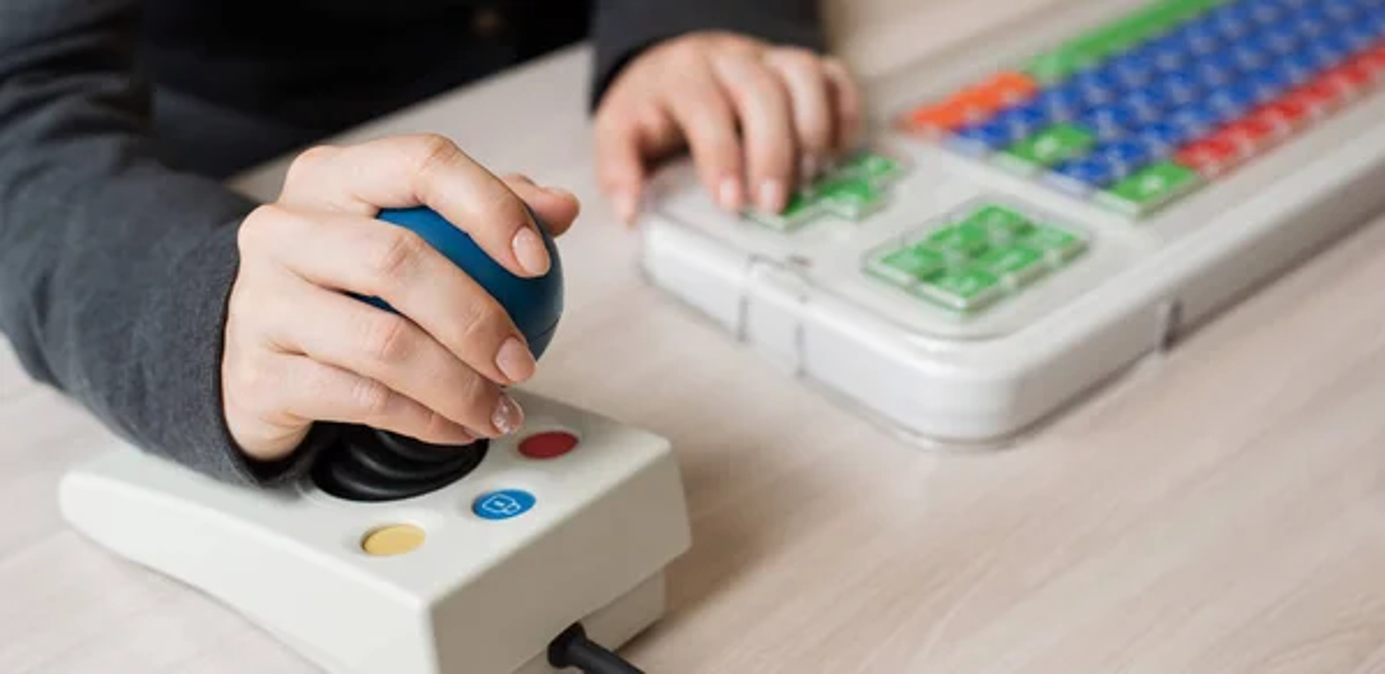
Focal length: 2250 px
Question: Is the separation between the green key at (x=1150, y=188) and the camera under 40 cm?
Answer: No.

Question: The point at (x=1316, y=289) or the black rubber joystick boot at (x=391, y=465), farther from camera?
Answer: The more distant is the point at (x=1316, y=289).

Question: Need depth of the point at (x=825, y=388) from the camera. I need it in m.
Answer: It's about 0.819 m away.

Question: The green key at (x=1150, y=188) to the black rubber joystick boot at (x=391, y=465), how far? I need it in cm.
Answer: Around 32.9 cm, point to point.

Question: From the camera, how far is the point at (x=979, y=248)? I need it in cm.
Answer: Approximately 83.0 cm.

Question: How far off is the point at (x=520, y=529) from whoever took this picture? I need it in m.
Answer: Somewhere near 0.659 m.

